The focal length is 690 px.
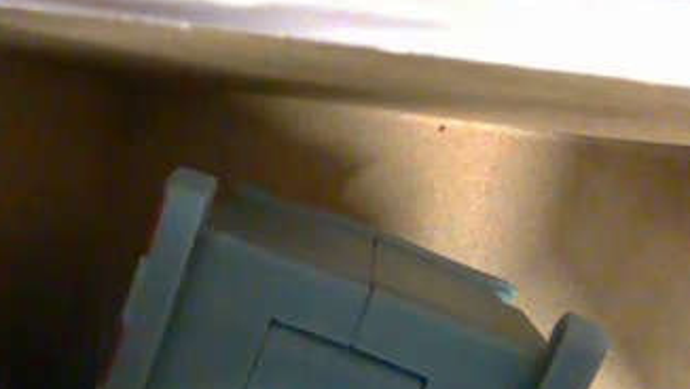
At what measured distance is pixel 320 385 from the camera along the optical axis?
0.257 feet

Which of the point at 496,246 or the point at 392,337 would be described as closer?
the point at 392,337

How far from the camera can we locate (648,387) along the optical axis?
135 mm

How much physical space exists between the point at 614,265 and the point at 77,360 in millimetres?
109

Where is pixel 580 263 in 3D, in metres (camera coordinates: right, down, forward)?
(0.045, 0.013, 0.134)

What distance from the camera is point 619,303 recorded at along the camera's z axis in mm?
134

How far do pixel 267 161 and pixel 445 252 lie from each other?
0.127 feet

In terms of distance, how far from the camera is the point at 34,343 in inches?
5.42

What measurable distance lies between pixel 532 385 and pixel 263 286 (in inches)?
1.30

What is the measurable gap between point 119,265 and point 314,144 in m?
0.046

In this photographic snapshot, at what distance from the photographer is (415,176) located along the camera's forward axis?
0.133 meters

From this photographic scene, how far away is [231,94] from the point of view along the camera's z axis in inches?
5.19

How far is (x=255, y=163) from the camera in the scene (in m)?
0.133

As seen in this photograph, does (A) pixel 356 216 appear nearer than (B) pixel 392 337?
No

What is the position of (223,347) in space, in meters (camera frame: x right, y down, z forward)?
(-0.014, 0.018, 0.078)

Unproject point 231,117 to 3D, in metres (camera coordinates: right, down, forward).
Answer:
(-0.022, -0.015, 0.133)

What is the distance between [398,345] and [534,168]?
2.57 inches

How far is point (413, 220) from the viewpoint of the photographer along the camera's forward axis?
0.134 metres

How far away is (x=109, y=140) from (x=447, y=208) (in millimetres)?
67

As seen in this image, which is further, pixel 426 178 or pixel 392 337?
pixel 426 178

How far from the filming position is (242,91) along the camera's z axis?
132mm
